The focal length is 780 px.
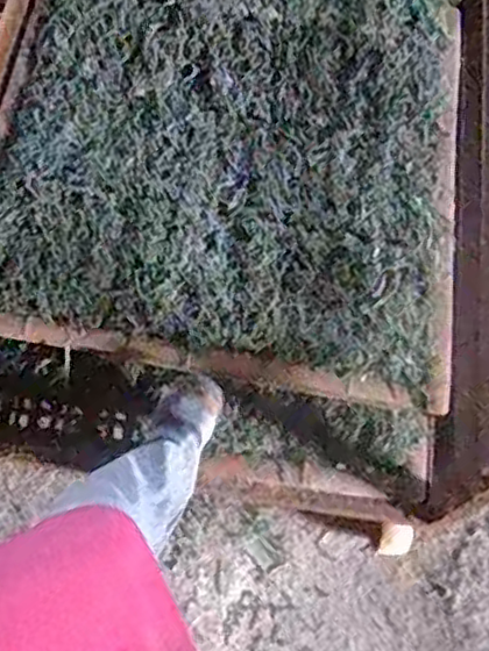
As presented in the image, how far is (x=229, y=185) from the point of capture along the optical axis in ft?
4.271

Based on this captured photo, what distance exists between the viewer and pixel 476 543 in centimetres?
140.3

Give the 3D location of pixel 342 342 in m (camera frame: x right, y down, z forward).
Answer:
(0.148, 0.025, 1.186)

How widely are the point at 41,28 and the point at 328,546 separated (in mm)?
1077

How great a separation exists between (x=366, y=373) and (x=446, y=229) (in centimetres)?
30.0

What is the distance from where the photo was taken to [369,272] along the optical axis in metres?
1.246

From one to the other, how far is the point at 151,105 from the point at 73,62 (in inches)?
6.78

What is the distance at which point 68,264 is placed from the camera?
47.56 inches

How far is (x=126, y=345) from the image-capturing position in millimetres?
1184

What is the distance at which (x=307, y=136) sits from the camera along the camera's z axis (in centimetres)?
137.2

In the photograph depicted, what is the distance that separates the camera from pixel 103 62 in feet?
4.596

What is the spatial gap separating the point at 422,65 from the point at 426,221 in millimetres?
351

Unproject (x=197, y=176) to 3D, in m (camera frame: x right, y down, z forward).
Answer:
(-0.080, -0.254, 1.308)

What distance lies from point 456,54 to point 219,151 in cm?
50.9

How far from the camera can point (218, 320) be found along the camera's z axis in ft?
3.900

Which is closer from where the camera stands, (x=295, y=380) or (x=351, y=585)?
(x=295, y=380)

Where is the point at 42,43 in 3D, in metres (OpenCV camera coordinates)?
(-0.371, -0.520, 1.398)

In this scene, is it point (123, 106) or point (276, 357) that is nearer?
point (276, 357)

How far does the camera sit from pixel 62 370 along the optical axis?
1.211 m

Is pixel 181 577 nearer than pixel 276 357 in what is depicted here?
No

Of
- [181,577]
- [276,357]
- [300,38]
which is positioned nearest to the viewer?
[276,357]

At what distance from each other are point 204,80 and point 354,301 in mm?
507

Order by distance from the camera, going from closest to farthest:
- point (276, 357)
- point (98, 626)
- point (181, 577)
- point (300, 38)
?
point (98, 626) < point (276, 357) < point (181, 577) < point (300, 38)
